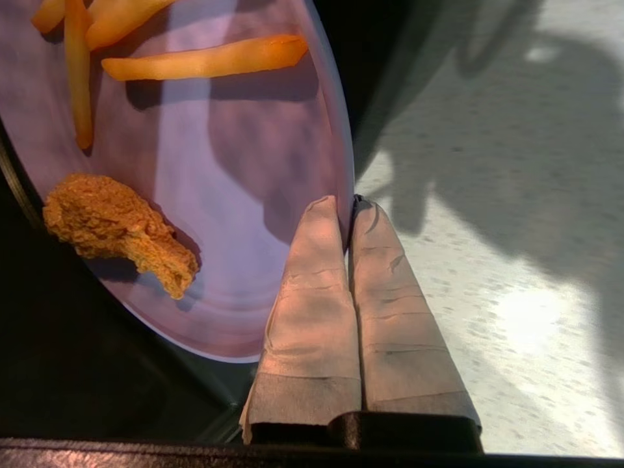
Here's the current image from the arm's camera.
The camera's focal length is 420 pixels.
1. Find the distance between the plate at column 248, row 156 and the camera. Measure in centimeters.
Roughly 18 centimeters.
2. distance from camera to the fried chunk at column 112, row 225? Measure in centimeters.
Its depth is about 19 centimeters.
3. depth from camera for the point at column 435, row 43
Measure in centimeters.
20 centimeters.
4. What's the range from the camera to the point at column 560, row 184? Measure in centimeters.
20 centimeters or so.
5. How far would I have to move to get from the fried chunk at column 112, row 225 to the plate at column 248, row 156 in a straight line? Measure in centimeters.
7 centimeters
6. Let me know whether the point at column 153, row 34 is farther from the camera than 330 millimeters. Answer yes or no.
no
